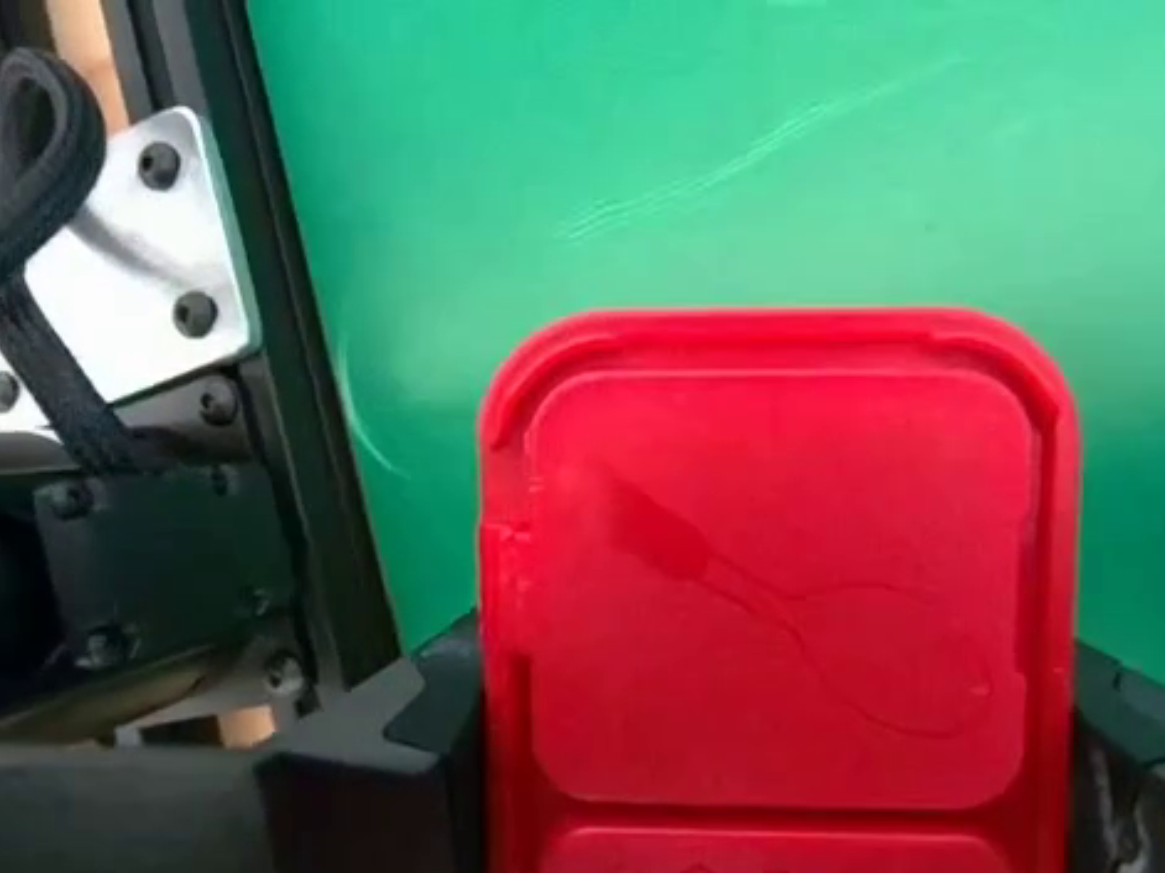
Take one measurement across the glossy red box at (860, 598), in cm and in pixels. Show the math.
True span ≈ 4.7 cm
Endpoints: (481, 598), (1074, 598)
Apparent span = 1074 - 481 = 593 px
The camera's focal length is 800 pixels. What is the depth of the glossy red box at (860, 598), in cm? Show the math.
Distance = focal length · true span / apparent span = 800 · 4.7 / 593 = 6.3 cm
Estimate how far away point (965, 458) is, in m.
0.060
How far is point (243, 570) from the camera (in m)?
0.139
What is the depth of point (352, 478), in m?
0.175
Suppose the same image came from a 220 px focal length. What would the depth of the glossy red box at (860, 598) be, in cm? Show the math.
Distance = focal length · true span / apparent span = 220 · 4.7 / 593 = 1.7 cm
